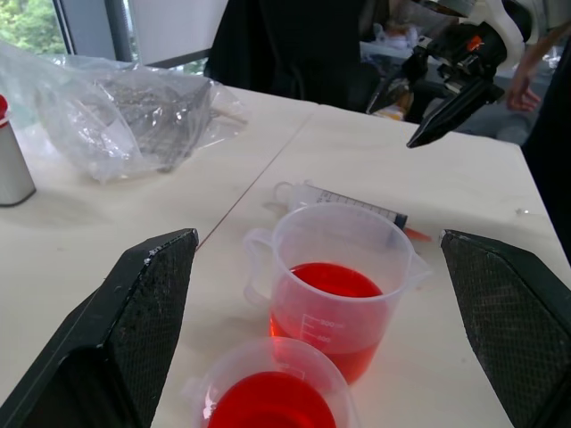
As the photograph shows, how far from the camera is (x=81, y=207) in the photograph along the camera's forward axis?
1.242ft

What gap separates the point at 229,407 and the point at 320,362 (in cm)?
5.2

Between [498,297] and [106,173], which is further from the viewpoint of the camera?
[106,173]

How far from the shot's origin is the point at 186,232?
0.093 meters

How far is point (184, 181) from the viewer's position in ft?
1.434

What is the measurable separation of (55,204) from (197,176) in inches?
6.24

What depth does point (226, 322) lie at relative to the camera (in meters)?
0.275

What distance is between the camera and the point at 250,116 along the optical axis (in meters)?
0.636

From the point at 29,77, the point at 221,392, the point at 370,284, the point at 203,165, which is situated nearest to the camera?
the point at 221,392

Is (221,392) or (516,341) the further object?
(221,392)

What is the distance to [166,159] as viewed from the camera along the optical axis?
0.447 metres

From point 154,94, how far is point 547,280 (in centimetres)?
46.8

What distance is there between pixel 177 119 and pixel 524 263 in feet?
1.478

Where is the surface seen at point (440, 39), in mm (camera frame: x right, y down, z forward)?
(131, -150, 297)

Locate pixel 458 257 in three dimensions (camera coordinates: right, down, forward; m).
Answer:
(0.044, 0.011, 0.089)

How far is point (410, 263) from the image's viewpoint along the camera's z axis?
22.7cm

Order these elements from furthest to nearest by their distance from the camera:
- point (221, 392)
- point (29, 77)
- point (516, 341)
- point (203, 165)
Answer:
1. point (203, 165)
2. point (29, 77)
3. point (221, 392)
4. point (516, 341)

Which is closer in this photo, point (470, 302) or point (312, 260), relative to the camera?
point (470, 302)

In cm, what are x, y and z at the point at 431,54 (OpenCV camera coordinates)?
(12.7, -14.1, 30.5)

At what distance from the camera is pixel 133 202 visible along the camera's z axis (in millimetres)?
392

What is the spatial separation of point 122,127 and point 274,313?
26.9 cm

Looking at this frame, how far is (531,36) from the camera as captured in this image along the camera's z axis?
0.279 metres

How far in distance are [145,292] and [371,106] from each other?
0.337 metres
